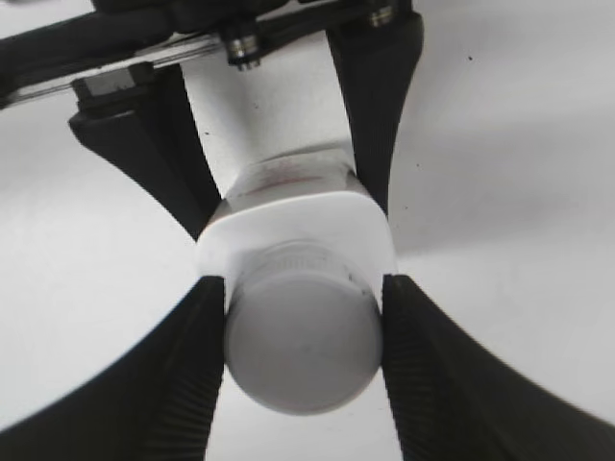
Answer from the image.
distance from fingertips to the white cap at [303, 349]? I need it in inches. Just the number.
0.5
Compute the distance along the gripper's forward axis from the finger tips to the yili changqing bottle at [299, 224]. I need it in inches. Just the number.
0.6
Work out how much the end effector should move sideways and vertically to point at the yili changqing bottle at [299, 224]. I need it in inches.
0.0 to the left; 0.7 up
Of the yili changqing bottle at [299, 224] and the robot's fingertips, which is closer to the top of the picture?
the yili changqing bottle at [299, 224]
